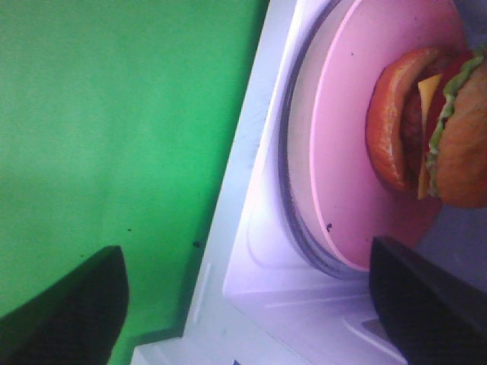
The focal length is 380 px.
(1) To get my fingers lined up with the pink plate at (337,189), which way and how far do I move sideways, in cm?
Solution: 7.0 centimeters right.
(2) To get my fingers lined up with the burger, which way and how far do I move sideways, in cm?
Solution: 12.0 centimeters right.
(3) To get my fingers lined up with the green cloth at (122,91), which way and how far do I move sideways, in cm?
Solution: 6.9 centimeters left.
